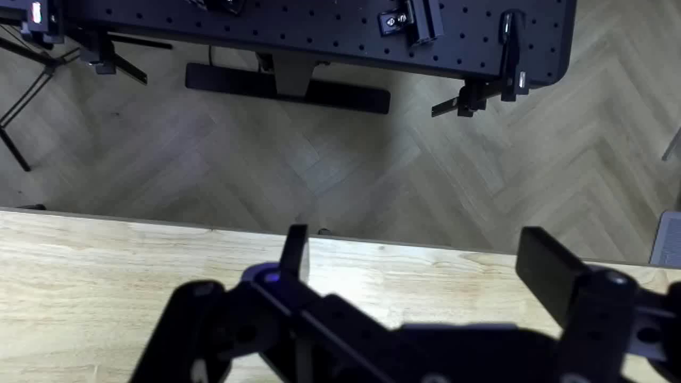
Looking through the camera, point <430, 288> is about 569 mm away.
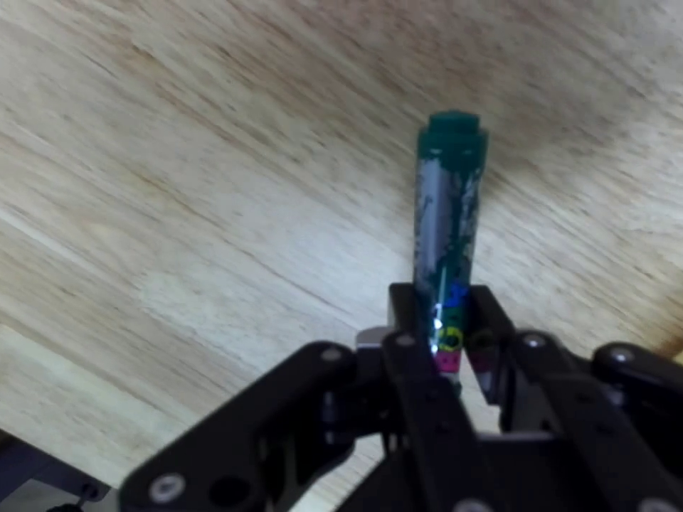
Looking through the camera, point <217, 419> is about 98 mm away.
